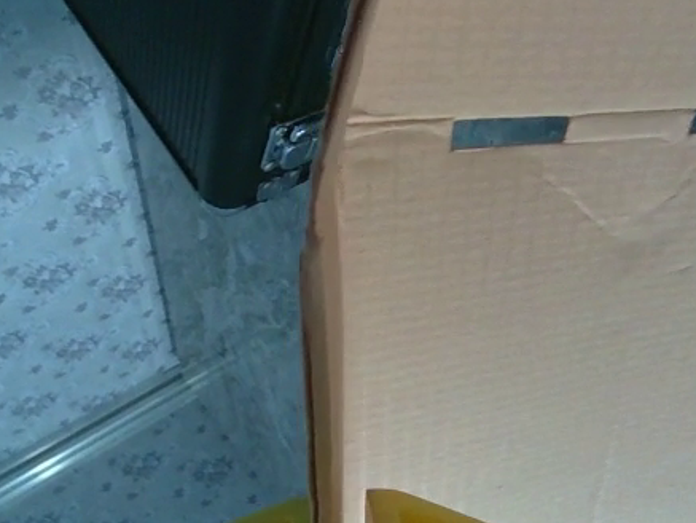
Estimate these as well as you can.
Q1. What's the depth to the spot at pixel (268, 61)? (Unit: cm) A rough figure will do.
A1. 19

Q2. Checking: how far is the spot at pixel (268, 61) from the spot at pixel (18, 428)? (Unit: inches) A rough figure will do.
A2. 26

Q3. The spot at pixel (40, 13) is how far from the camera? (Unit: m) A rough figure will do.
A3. 0.44

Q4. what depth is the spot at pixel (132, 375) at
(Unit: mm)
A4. 761

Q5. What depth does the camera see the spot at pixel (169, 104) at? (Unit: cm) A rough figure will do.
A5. 25

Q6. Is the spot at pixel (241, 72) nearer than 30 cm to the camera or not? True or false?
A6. true

